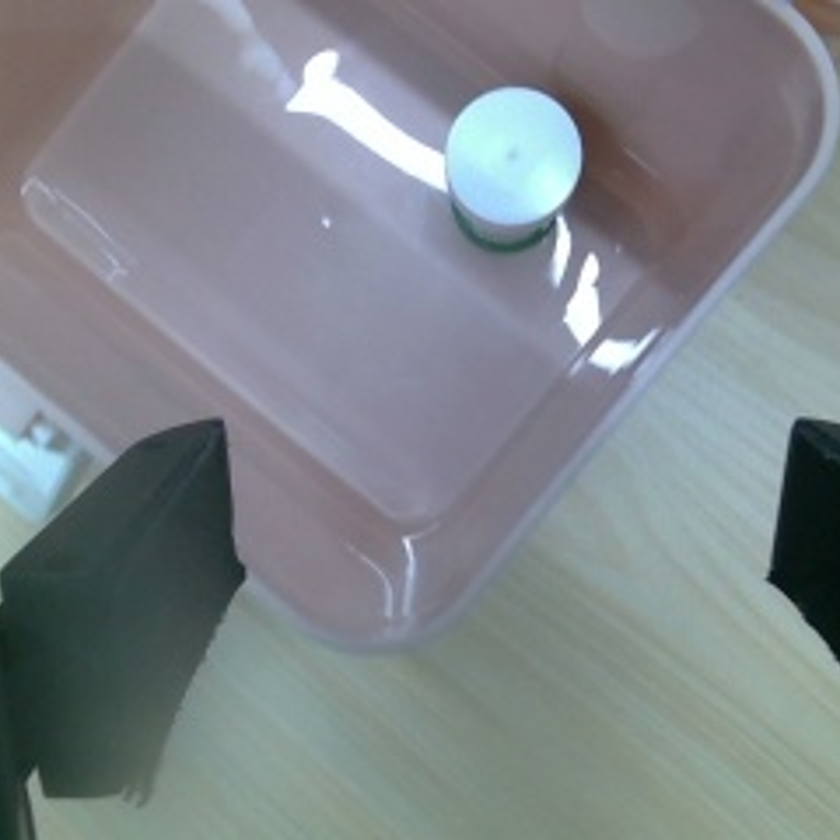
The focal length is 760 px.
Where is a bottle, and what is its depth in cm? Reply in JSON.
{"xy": [509, 162], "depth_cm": 22.1}
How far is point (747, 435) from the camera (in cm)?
27.6
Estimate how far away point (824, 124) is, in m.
0.15
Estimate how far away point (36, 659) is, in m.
0.07
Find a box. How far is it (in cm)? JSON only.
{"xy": [274, 376], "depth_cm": 28.1}
